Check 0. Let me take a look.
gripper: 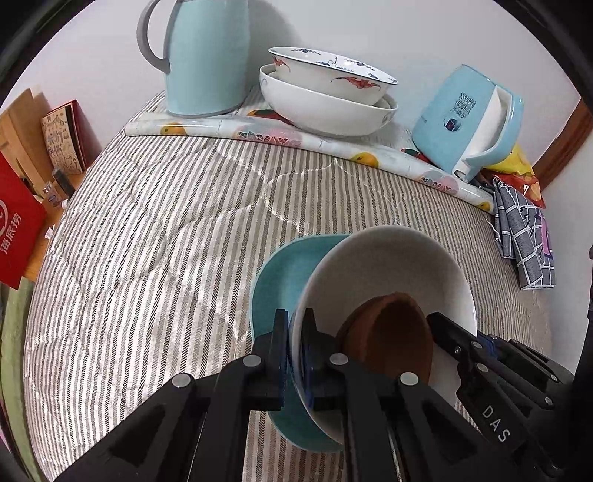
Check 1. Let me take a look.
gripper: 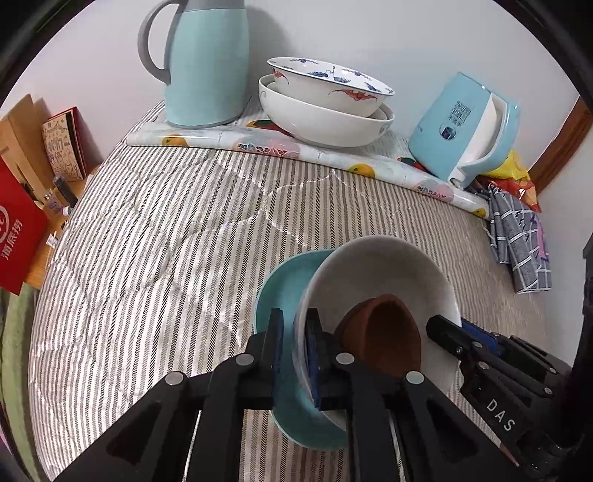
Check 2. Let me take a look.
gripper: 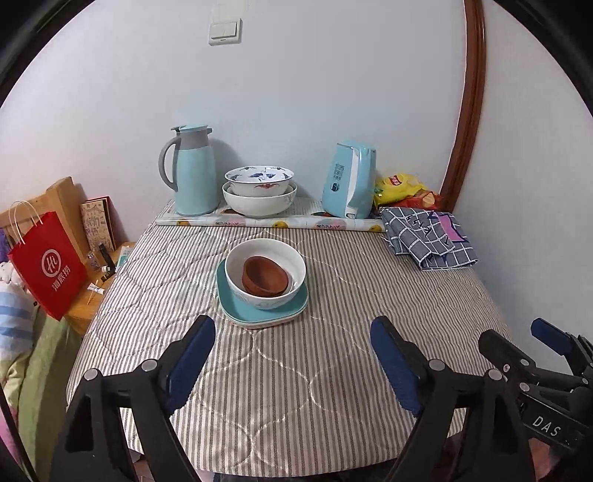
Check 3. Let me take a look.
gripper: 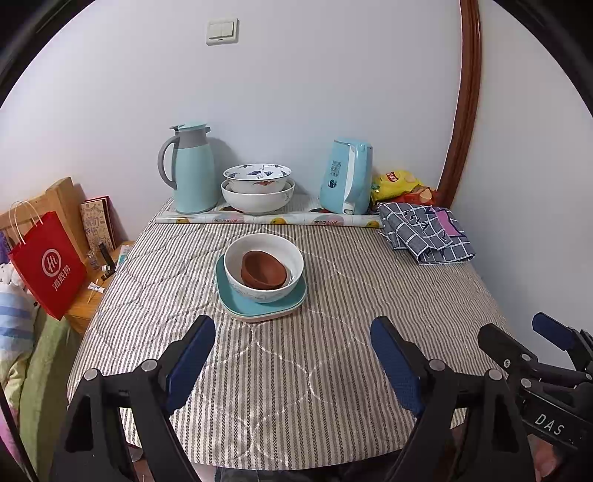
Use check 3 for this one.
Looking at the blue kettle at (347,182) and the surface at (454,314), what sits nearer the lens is the surface at (454,314).
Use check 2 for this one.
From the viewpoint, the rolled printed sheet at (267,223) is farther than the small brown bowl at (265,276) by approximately 19 cm.
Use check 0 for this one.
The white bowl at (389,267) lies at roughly 14 cm from the camera.
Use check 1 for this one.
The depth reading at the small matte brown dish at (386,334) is 12 cm.
